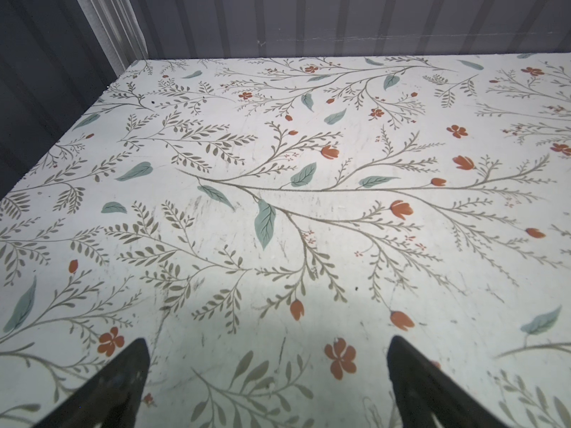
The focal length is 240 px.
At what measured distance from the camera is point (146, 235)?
0.17 m

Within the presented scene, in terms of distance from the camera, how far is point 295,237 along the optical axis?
0.553 ft

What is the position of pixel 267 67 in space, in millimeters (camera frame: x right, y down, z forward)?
(-25, -177, 311)

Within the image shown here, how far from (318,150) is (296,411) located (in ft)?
0.58

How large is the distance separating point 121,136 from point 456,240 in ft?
1.00

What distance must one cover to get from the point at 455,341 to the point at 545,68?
1.071 feet

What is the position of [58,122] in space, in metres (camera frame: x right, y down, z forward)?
(-0.278, -0.104, 0.272)

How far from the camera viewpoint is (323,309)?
0.14m

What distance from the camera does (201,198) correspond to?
18.8cm

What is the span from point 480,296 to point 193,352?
6.44 inches

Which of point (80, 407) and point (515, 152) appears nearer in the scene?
point (80, 407)

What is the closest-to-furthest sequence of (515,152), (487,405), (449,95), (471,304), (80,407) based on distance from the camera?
(80,407) < (487,405) < (471,304) < (515,152) < (449,95)

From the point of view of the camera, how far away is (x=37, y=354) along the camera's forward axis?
0.12 metres

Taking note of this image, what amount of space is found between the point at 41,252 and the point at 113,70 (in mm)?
313

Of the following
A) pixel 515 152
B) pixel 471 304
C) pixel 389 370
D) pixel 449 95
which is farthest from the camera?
pixel 449 95

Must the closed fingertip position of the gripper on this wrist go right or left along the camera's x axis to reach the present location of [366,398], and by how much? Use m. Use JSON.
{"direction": "right", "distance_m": 0.046}

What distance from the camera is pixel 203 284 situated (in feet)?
0.49

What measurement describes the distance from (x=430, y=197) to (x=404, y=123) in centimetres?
8.5

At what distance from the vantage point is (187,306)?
14.1 cm

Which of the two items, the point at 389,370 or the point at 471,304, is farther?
the point at 471,304

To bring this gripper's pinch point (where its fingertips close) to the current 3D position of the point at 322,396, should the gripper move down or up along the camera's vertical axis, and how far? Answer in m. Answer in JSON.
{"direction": "down", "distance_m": 0.032}

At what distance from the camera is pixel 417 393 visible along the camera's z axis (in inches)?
3.15

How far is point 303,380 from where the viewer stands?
0.399ft

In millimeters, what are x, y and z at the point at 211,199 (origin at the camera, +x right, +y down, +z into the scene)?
(-60, -11, 188)

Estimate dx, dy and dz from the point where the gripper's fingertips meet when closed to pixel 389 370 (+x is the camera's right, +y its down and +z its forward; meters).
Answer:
(0.048, 0.006, 0.003)

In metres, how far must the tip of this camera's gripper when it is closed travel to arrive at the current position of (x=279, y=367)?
0.04

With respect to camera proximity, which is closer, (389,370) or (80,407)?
(80,407)
